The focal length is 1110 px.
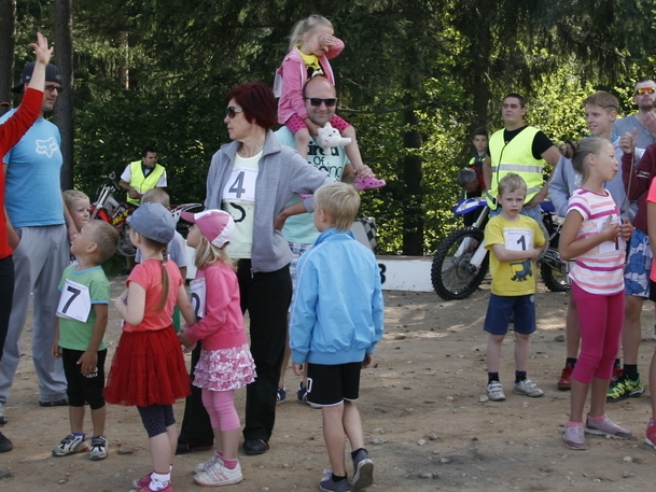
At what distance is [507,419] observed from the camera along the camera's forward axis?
6.58 meters

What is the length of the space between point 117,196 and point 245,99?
8694 millimetres

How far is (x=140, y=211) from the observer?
5.07 meters

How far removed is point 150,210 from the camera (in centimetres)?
511

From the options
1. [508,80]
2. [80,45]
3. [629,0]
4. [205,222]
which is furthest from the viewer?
[80,45]

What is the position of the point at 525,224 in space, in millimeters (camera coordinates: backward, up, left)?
(-6762, 133, -1200)

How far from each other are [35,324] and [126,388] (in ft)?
6.73

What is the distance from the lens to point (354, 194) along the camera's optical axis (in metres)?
5.12

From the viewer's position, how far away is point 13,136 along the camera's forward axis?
5916 mm

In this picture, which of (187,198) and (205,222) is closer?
(205,222)

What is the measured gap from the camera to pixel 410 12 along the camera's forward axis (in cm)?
1601

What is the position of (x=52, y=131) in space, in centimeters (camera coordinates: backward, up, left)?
(-661, 68, 164)

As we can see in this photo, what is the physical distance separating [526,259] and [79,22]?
47.5 feet

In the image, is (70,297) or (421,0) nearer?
(70,297)

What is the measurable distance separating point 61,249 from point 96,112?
11.5 m

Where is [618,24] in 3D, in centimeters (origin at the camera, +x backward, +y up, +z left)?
(-1446, 291, -381)

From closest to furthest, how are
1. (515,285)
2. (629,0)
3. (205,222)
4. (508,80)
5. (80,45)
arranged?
(205,222)
(515,285)
(629,0)
(508,80)
(80,45)

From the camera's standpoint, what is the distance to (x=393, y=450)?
594cm

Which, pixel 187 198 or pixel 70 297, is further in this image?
pixel 187 198

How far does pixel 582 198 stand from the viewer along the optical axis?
6.00m

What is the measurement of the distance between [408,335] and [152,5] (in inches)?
348

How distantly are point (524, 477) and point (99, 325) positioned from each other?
224 centimetres

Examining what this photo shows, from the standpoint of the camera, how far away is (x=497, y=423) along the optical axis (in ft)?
21.3
